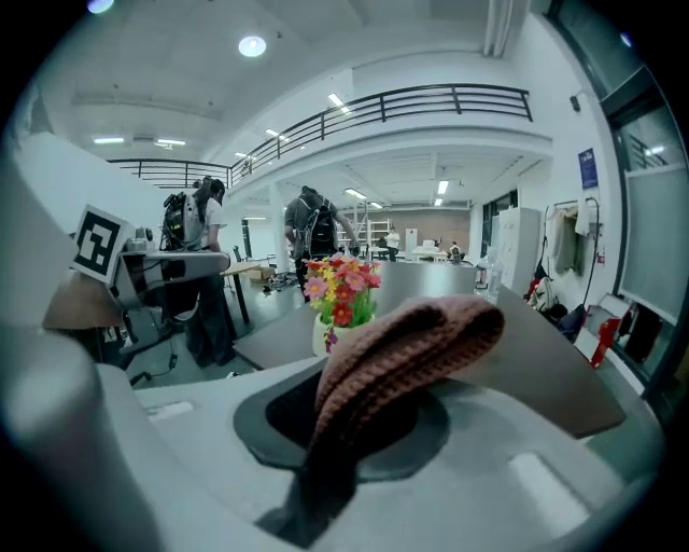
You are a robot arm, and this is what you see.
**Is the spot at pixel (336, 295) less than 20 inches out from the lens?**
yes

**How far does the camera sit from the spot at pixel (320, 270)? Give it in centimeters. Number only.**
27.5

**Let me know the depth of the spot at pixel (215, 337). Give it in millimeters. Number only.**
1127

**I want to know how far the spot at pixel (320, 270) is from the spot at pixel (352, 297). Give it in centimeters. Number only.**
8.1

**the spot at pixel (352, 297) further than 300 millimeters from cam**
no

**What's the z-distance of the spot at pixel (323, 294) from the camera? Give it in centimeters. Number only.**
22.5

